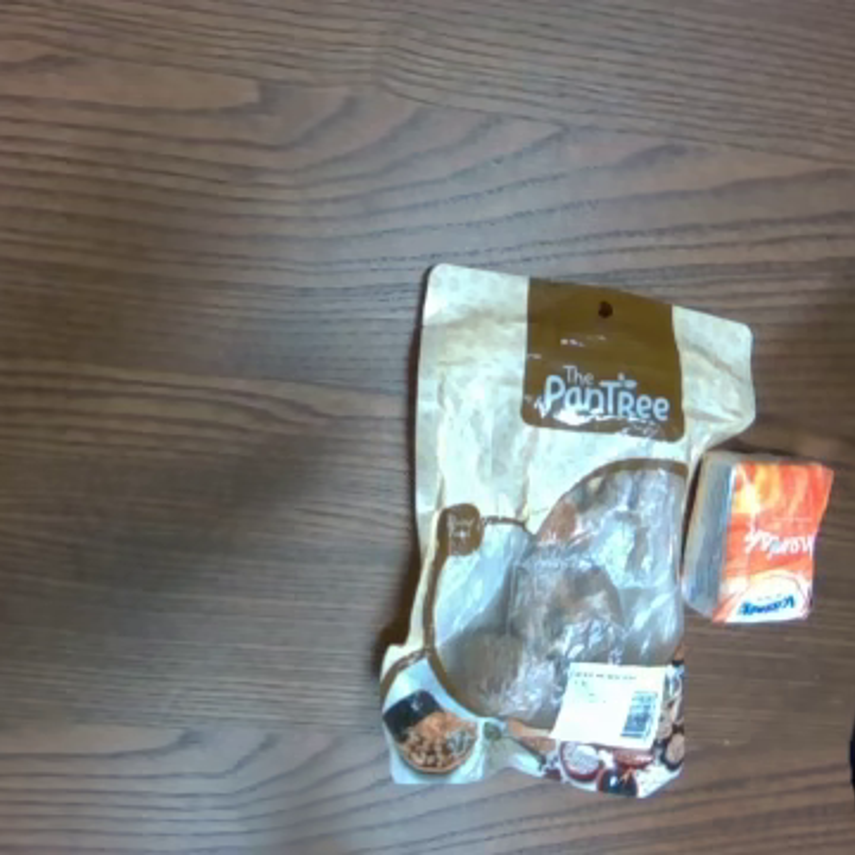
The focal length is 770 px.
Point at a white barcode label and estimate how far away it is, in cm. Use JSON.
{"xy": [611, 704], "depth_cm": 33.6}
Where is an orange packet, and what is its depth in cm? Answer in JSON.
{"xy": [763, 495], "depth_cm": 33.3}
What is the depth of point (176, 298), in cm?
32.3
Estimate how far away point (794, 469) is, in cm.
33.4
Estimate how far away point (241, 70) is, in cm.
31.3
